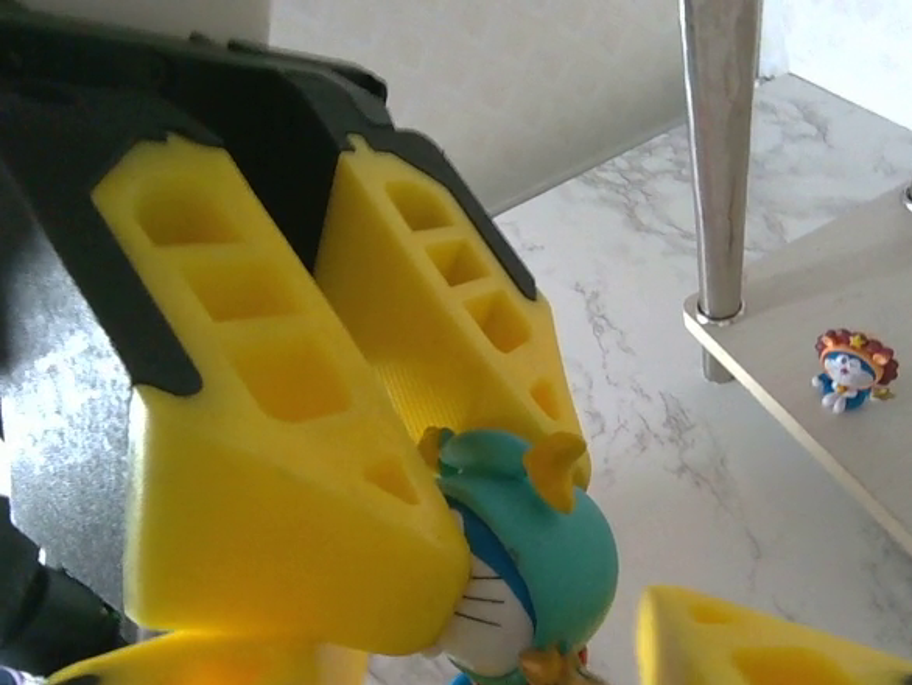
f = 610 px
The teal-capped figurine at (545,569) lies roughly 24 millimeters from the fingertips.
